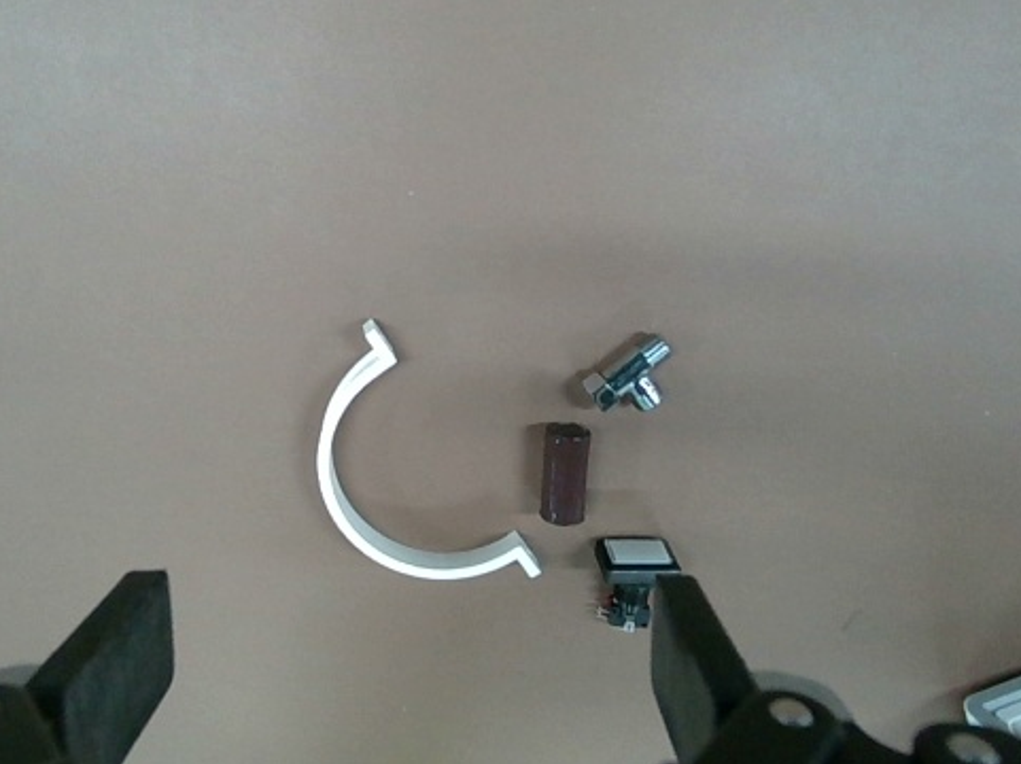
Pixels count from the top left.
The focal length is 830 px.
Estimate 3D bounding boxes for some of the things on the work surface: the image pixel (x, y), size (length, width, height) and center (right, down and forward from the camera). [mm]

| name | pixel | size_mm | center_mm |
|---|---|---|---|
| metal pipe fitting | [627, 374] | [58, 41, 17] | [79, -2, 541] |
| dark brown cylinder | [565, 444] | [62, 28, 21] | [34, 58, 549] |

